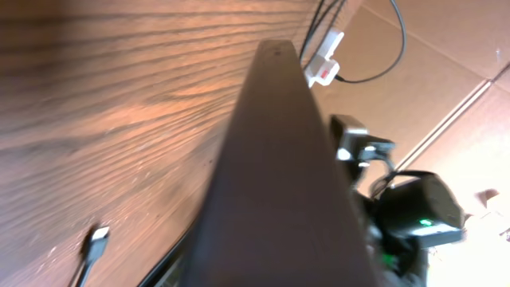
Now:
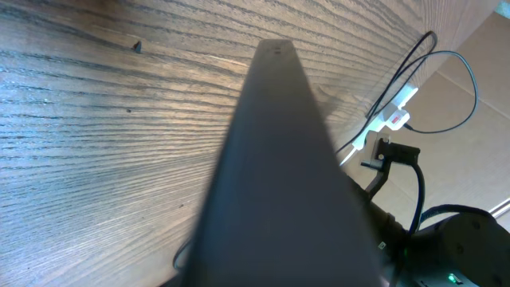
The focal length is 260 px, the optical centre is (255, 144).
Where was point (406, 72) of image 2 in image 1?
[326, 18]
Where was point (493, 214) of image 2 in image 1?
[425, 144]
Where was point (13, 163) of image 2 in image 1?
out of view
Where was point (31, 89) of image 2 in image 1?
out of view
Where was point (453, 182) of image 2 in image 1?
[389, 122]
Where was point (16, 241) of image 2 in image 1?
out of view
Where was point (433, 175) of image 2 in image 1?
[371, 118]
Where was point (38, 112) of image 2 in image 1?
out of view
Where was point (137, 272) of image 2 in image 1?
out of view
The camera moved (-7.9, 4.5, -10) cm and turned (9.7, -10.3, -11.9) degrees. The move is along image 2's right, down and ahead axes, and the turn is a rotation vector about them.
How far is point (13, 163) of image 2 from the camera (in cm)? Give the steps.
Match in image 1: out of view, so can't triangulate
Depth ≈ 9.5 cm
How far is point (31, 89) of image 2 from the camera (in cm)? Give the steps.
Match in image 1: out of view, so can't triangulate
Depth ≈ 8.1 cm
